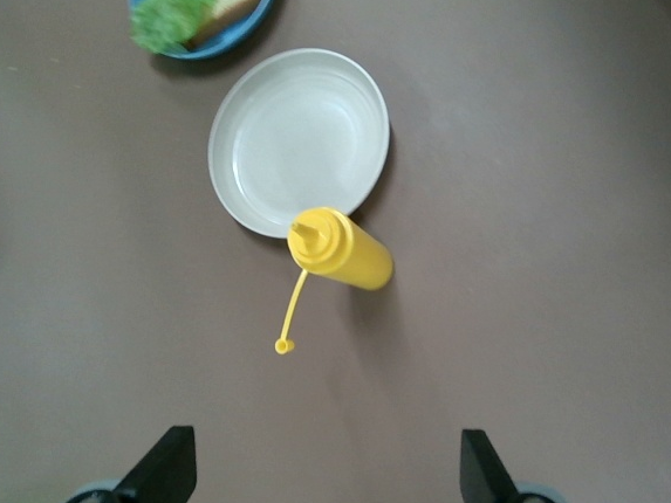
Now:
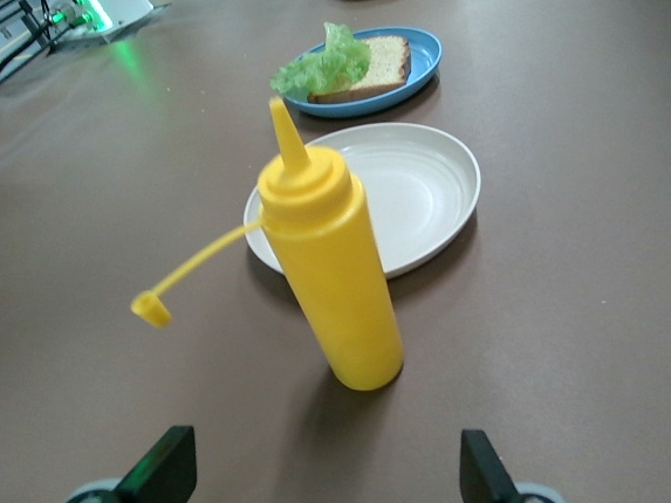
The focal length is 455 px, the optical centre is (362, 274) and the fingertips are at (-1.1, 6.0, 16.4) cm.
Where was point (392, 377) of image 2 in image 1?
[391, 273]
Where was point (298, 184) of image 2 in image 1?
[323, 247]
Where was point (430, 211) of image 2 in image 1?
[352, 128]
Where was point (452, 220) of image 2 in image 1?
[373, 131]
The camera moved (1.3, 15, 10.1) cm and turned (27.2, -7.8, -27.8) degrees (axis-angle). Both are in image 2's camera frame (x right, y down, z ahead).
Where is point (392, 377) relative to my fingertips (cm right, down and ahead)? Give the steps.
In image 1: (391, 273)
Lens distortion: small
Corrected for the turn = (391, 273) rotated by (-27.2, 7.8, 27.8) degrees = (400, 533)
Shift in y = 533 − 377 = 156 px
Pixels from centre = 533 − 274 = 259 px
Depth = (focal length × move down − pixels from centre × move ahead) / shift = (455 × 15 − 259 × 10.1) / 156 = (6825 − 2615.9) / 156 = 4209.1 / 156 = 27.0 cm
Right of the camera = (x − centre x) × depth / focal length = (392 − 362) × 27.0 / 455 = 1.8 cm
Down from the camera = (y − centre y) × depth / focal length = (377 − 274) × 27.0 / 455 = 6.1 cm
From the fingertips = (right, down, depth) − fingertips = (1.8, 6.1, 27.0) − (-1.1, 6.0, 16.4) = (2.9, 0.1, 10.6) cm
Would closing now pinch that exact spot? no
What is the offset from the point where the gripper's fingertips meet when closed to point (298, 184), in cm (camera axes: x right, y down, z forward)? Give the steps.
In image 1: (323, 247)
Lens distortion: small
Corrected for the turn = (323, 247) rotated by (-27.2, 7.8, 27.8) degrees = (346, 464)
Shift in y = 464 − 184 = 280 px
Pixels from centre = 464 − 274 = 190 px
Depth = (focal length × move down − pixels from centre × move ahead) / shift = (455 × 15 − 190 × 10.1) / 280 = (6825 − 1919) / 280 = 4906 / 280 = 17.5 cm
Right of the camera = (x − centre x) × depth / focal length = (298 − 362) × 17.5 / 455 = -2.5 cm
Down from the camera = (y − centre y) × depth / focal length = (184 − 274) × 17.5 / 455 = -3.5 cm
From the fingertips = (right, down, depth) − fingertips = (-2.5, -3.5, 17.5) − (-1.1, 6.0, 16.4) = (-1.4, -9.5, 1.1) cm
Would closing now pinch that exact spot? no
